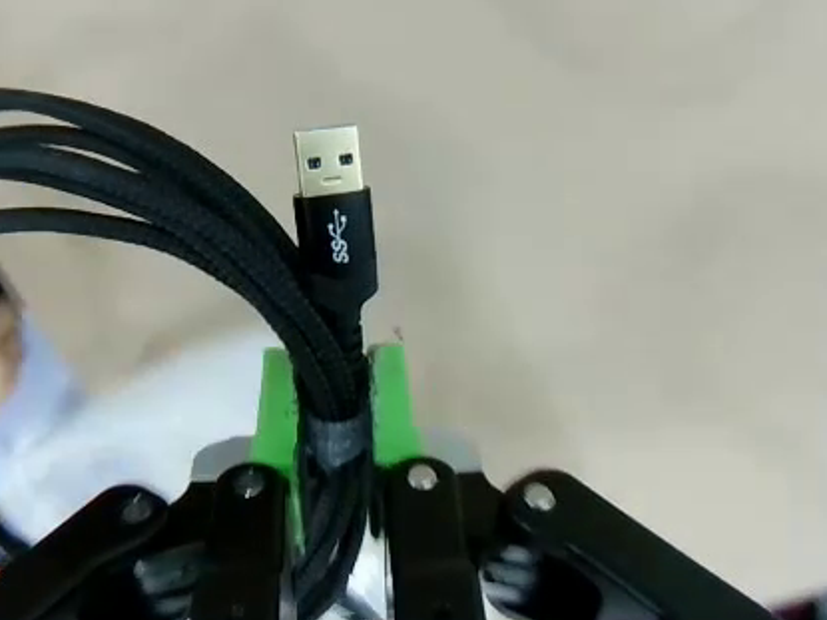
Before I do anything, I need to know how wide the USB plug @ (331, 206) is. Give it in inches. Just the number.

0.5

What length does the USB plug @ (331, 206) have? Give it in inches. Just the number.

1.7

